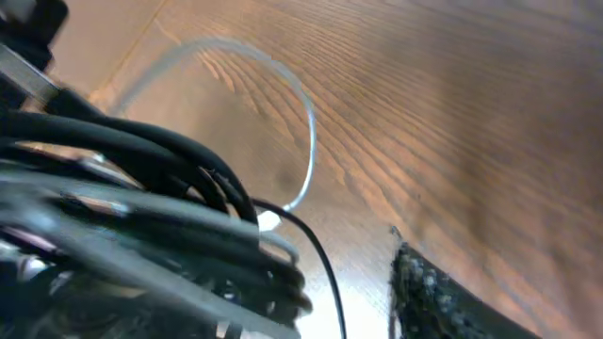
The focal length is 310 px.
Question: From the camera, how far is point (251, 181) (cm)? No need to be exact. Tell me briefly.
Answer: Around 37 centimeters.

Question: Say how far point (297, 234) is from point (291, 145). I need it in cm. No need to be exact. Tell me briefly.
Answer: Just about 10 centimeters.

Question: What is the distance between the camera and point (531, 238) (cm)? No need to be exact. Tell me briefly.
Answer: The depth is 20 centimeters.

